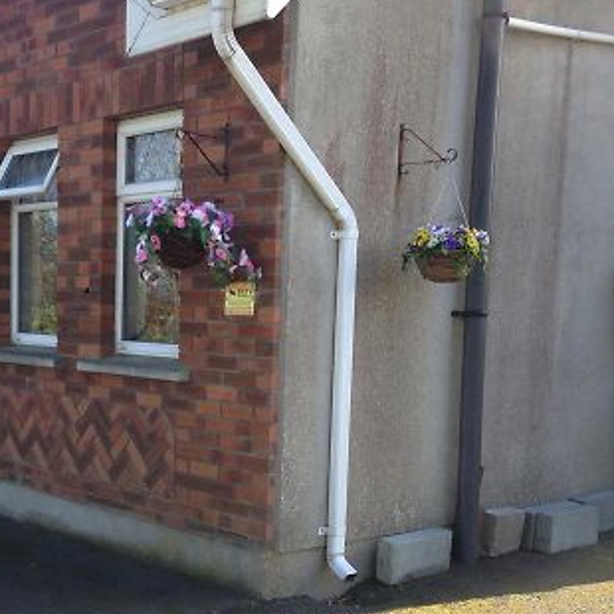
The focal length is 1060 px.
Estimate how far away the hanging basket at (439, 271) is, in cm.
583.2
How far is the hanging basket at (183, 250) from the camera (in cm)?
572.3
